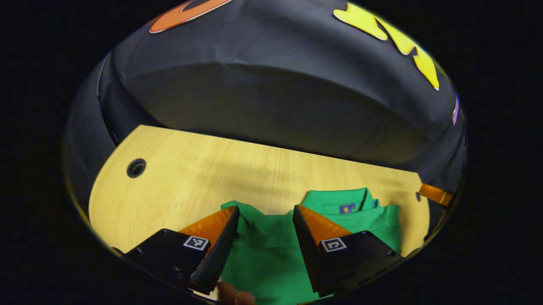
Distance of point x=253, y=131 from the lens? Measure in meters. about 0.260 m
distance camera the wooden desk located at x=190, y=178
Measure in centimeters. about 19.2 cm
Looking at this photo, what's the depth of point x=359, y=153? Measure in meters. about 0.274 m
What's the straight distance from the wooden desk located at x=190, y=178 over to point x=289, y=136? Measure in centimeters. about 20.0 cm
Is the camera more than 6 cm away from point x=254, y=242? yes
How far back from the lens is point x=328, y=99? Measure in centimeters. about 18.3 cm
